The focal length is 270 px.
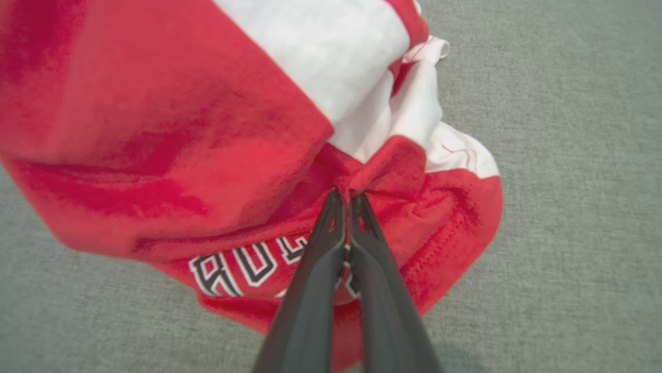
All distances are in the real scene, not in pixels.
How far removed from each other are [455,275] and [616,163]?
9.2cm

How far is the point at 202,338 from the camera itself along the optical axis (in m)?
0.107

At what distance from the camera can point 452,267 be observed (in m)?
0.104

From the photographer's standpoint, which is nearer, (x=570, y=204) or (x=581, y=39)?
(x=570, y=204)

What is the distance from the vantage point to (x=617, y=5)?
0.155 m

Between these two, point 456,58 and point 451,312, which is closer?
point 451,312

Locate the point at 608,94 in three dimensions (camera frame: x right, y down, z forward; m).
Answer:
(0.140, -0.046, 0.126)

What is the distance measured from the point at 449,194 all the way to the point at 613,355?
0.082 meters

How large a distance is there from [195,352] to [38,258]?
0.096 metres

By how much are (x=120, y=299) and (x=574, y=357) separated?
0.590 ft

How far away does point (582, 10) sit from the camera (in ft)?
0.500

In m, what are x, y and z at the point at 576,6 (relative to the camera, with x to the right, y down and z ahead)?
(0.153, -0.112, 0.155)

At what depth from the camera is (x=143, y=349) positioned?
0.108 metres

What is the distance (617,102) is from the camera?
0.406ft

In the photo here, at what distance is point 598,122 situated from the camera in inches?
4.75

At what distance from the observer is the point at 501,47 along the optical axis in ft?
0.468
